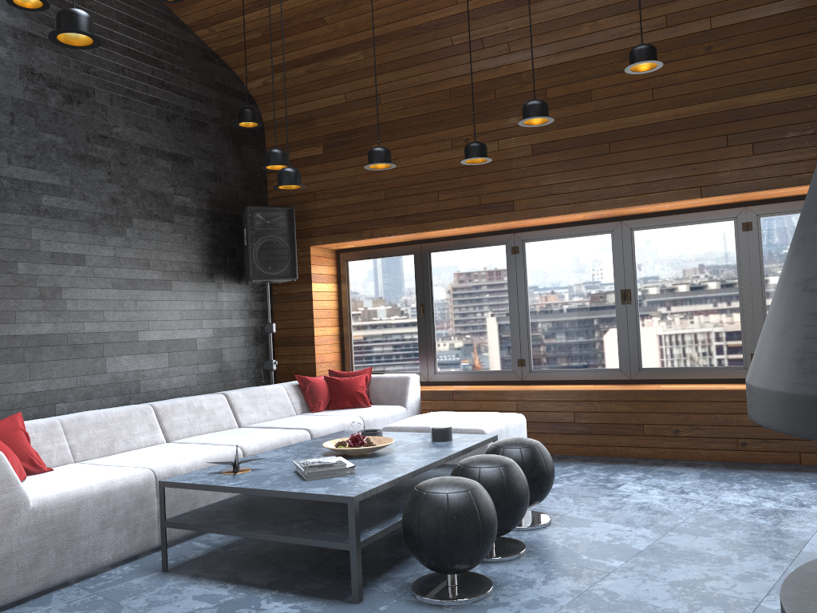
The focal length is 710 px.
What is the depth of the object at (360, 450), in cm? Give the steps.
Edge pixels: (323, 446), (394, 441)
Physical size ≈ 39.3 cm
Size in pixels = √((394 − 323)² + (446 − 441)²) = 71 px
Distance = focal length × physical size / size in pixels = 710 × 39.3 / 71 = 393.0 cm
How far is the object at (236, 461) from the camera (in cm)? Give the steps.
Edge pixels: (223, 470), (251, 470)
Physical size ≈ 14.3 cm
Size in pixels = 251 − 223 = 28 px
Distance = focal length × physical size / size in pixels = 710 × 14.3 / 28 = 362.6 cm
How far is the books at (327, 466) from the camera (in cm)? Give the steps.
Edge pixels: (297, 470), (353, 463)
Physical size ≈ 27.0 cm
Size in pixels = √((353 − 297)² + (470 − 463)²) = 56 px
Distance = focal length × physical size / size in pixels = 710 × 27.0 / 56 = 342.3 cm
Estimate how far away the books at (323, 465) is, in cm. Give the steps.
Edge pixels: (295, 466), (349, 461)
Physical size ≈ 26.1 cm
Size in pixels = √((349 − 295)² + (466 − 461)²) = 54 px
Distance = focal length × physical size / size in pixels = 710 × 26.1 / 54 = 343.2 cm
